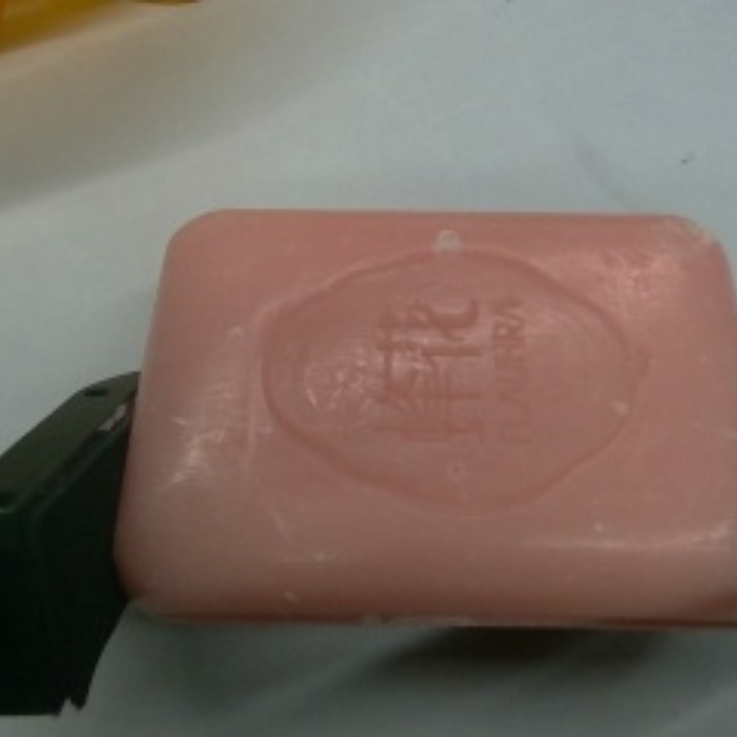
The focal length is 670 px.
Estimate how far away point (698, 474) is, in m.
0.07
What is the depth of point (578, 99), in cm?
13.2
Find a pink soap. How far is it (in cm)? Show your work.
Pixel: (449, 440)
Endpoints: (451, 620), (458, 215)
Size in pixels = √((458 - 451)² + (620 - 215)²) = 405 px
True size ≈ 4.7 cm
Depth = focal length × true size / size in pixels = 670 × 4.7 / 405 = 7.8 cm
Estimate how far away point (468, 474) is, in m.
0.07
